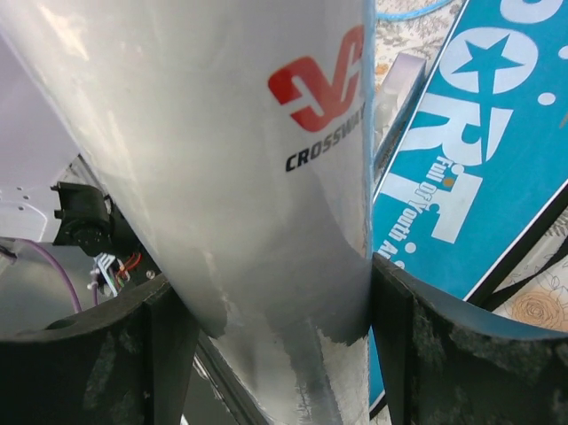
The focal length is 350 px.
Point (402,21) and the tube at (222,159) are five hundred fifty-six millimetres apart.
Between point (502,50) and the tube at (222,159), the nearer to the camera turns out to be the tube at (222,159).
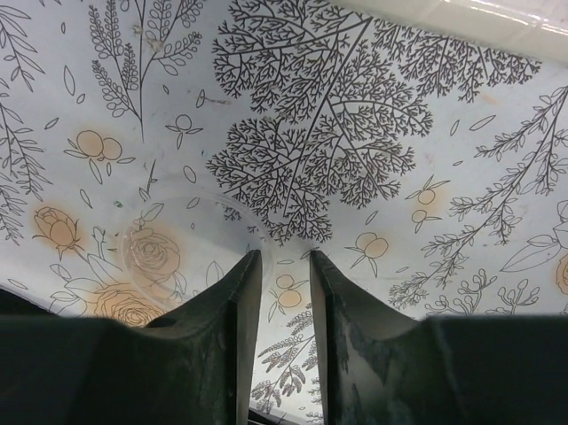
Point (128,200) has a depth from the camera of one hundred forty millimetres.
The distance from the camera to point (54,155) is one hundred thirty-one millimetres.
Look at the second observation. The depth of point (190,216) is one hundred forty-four millimetres.
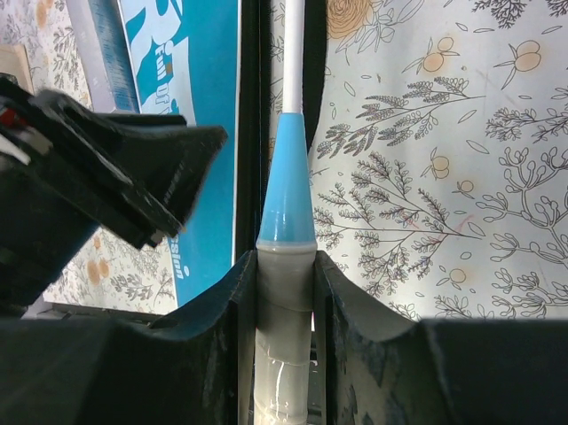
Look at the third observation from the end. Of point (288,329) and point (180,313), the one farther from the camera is point (180,313).
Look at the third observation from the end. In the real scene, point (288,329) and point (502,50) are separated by four hundred seventy-four millimetres, point to point.
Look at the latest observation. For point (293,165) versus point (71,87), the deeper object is point (71,87).
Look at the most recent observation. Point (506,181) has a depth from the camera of one hundred ninety millimetres.
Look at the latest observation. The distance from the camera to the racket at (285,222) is one hundred twenty-two millimetres.
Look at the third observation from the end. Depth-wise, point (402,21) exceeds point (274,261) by four hundred twenty-nine millimetres.
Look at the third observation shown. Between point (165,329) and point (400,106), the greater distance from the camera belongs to point (400,106).
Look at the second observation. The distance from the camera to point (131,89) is one hundred nineteen millimetres.
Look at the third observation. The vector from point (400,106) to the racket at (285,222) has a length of one hundred forty-one millimetres.
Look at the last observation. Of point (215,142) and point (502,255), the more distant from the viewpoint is point (215,142).
